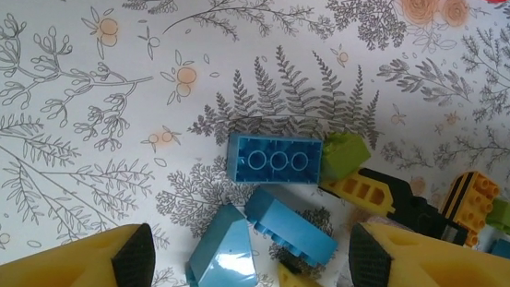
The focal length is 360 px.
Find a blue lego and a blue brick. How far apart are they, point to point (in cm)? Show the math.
Blue lego: pixel (219, 269), depth ≈ 22.6 cm
Blue brick: pixel (273, 219), depth ≈ 23.7 cm
Difference across the image ≈ 4.5 cm
Depth difference = 23.7 − 22.6 = 1.1 cm
Distance = √(difference across the image² + depth difference²) = √(4.5² + 1.1²) = 4.6 cm
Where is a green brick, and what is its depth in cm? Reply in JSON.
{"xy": [506, 218], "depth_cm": 31.2}
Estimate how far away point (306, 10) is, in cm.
27.2
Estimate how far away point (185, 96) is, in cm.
24.5
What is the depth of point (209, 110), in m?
0.25
